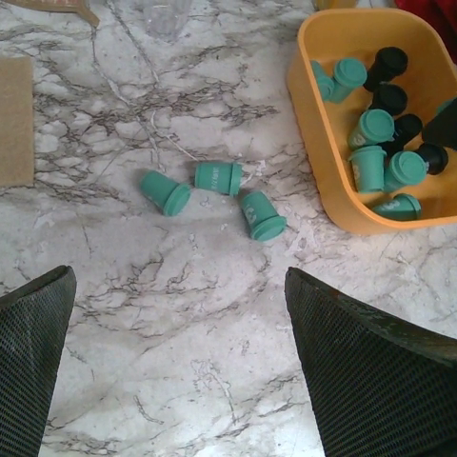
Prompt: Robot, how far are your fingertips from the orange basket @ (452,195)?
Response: around 37.8 centimeters

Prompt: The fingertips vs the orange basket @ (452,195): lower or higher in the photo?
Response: lower

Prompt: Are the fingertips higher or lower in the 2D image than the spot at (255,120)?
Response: lower

